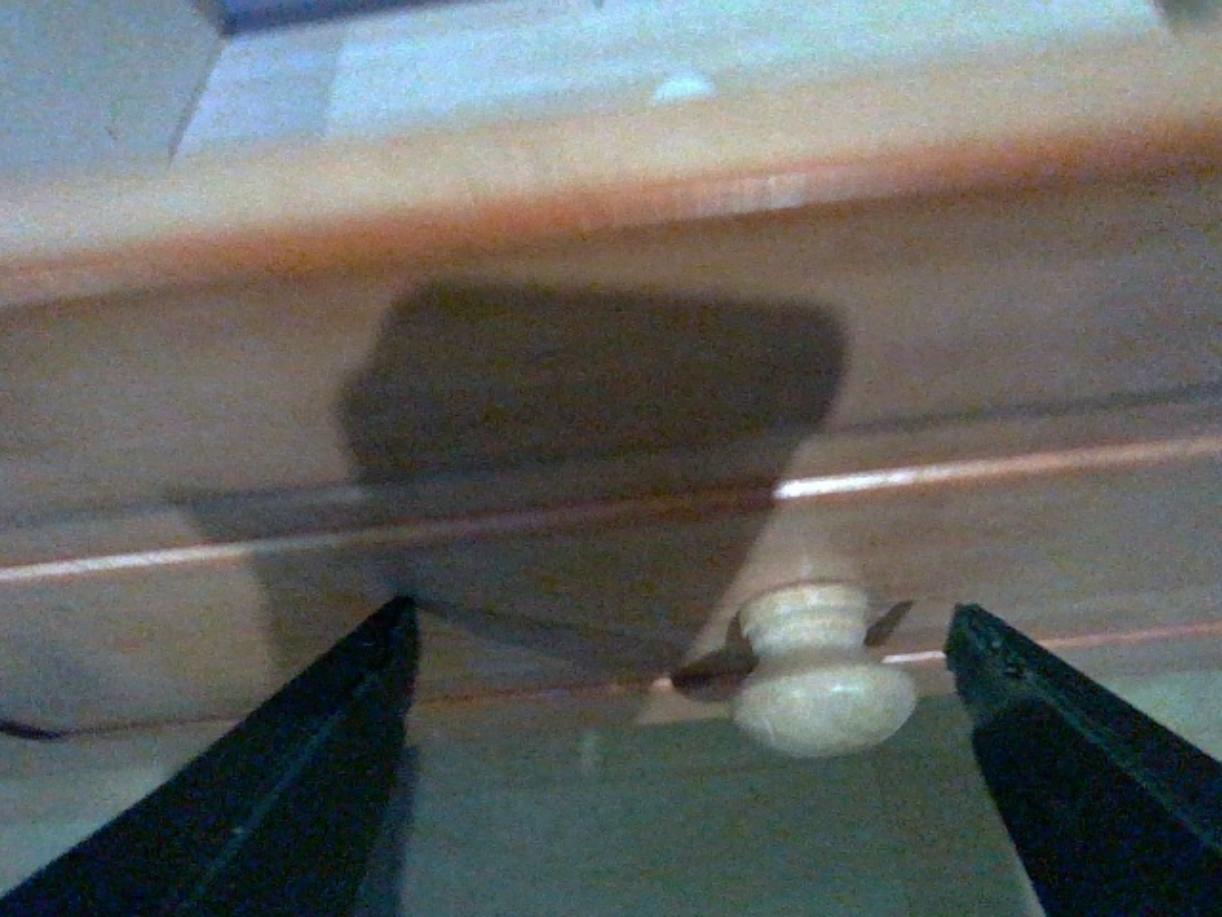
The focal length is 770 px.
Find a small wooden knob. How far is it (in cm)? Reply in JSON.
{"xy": [816, 698], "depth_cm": 9.1}
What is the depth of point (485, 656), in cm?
11.0
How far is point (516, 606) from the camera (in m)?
0.10
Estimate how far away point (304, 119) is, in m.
0.24
